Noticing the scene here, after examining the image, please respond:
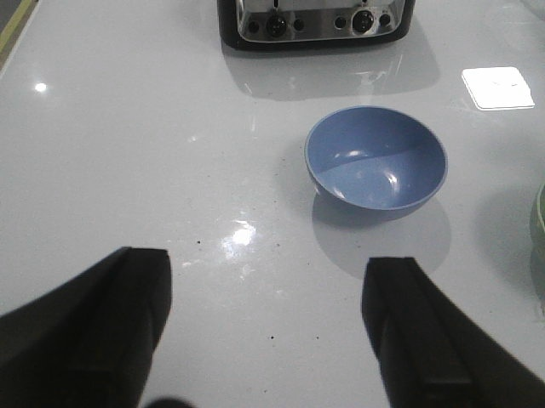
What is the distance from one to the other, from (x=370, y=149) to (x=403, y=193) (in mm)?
62

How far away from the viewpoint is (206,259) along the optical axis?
0.397 metres

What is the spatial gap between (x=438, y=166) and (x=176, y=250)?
264 mm

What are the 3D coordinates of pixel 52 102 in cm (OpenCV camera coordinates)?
(-28.3, -10.6, 54.0)

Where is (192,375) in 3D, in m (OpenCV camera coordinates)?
(-0.065, 0.152, 0.336)

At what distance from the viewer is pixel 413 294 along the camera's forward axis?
93 millimetres

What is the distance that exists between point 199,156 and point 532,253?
0.352m

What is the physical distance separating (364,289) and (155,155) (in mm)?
407

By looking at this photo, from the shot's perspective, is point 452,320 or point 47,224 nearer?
point 452,320

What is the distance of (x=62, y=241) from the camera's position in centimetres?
41.3

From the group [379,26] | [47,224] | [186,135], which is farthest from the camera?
[379,26]

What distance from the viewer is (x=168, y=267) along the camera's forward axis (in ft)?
0.356

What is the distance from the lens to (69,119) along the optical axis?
1.708 ft

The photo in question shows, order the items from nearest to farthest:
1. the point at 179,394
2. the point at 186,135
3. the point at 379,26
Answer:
the point at 179,394 → the point at 186,135 → the point at 379,26

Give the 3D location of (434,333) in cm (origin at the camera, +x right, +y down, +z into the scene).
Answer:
(3.1, 2.9, 8.1)

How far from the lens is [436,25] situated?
24.75 inches

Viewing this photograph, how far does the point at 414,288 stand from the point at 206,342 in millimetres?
291

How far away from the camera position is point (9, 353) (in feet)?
0.217

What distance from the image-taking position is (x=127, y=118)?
0.520 meters

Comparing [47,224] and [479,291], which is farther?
[47,224]

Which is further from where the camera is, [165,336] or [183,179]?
[183,179]

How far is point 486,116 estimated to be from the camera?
510mm

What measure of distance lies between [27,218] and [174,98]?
22.1 cm
